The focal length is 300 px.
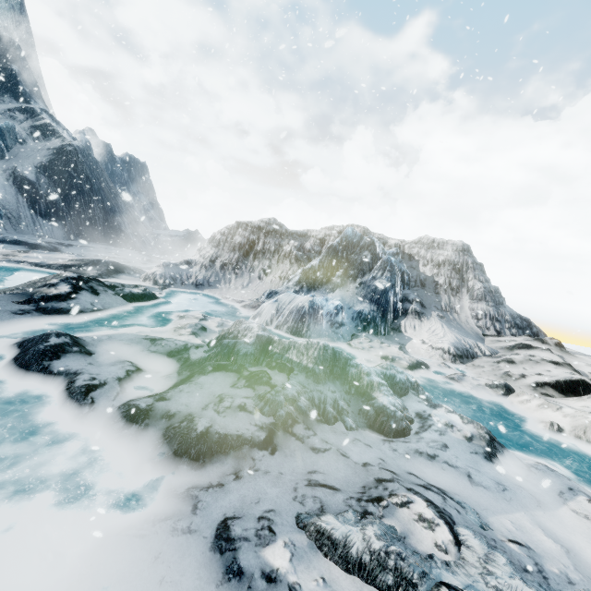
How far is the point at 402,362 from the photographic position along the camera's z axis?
32.1ft

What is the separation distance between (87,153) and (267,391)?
4111 cm

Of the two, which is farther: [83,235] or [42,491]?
[83,235]

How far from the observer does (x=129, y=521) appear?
321 cm

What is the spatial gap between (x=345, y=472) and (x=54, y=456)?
4.01 m

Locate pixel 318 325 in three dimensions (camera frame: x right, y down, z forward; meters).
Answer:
(0.90, 1.19, 11.70)

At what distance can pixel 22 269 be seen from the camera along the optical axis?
1446 cm

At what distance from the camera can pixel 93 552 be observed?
2848 millimetres

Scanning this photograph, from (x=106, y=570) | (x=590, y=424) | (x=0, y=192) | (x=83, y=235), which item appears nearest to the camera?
(x=106, y=570)

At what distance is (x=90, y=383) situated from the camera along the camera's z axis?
5.09m

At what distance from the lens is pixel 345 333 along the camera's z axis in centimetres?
1208

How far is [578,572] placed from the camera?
133 inches

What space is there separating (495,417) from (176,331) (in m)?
9.16

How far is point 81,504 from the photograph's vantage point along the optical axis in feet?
11.1

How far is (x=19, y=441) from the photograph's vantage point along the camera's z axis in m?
4.16

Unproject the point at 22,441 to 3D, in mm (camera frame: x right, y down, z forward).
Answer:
(-3852, 2066, 4172)

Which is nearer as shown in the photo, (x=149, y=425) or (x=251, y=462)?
(x=251, y=462)

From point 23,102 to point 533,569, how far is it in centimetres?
5518

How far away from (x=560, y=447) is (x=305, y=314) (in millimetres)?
7809

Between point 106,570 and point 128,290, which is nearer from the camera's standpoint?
point 106,570

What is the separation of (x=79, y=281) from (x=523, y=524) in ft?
42.8

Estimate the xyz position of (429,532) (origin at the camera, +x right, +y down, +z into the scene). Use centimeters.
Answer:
(147, 260, 324)

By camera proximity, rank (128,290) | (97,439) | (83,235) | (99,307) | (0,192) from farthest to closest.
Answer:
(83,235) → (0,192) → (128,290) → (99,307) → (97,439)
